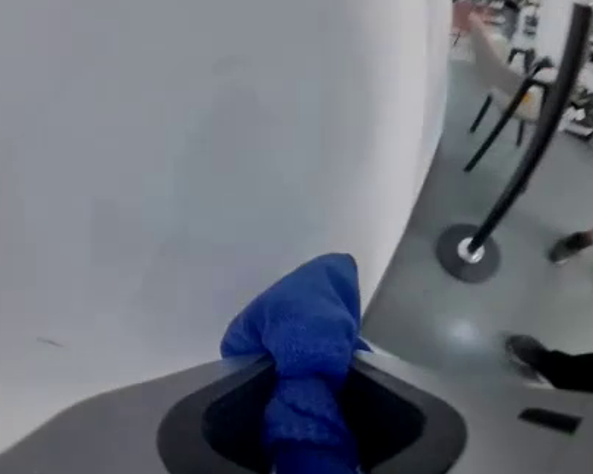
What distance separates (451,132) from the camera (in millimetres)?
1185

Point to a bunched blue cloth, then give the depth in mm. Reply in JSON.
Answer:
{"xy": [306, 338], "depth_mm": 91}

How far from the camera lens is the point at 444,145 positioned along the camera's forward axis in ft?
3.761

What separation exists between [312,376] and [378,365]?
0.030 metres

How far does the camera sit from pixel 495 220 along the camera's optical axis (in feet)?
1.937

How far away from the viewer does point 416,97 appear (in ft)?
1.322

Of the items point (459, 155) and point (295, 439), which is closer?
point (295, 439)

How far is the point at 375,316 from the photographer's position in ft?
2.582

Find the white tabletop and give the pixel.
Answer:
[132, 133]

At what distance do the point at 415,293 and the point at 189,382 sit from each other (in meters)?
0.906

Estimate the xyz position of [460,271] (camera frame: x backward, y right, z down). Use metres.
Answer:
(-0.789, 0.688, 0.142)

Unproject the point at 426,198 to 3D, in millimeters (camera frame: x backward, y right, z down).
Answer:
(-1001, 652, -199)

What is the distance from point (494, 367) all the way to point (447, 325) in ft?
0.901

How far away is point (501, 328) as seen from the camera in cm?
65.0

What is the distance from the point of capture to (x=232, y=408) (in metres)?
0.066

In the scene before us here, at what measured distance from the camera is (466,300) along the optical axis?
0.733 meters

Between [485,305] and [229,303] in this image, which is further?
[485,305]

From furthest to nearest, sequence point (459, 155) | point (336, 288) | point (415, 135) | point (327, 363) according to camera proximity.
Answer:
point (459, 155) > point (415, 135) > point (336, 288) > point (327, 363)

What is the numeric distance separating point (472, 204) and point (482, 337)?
2.129 ft
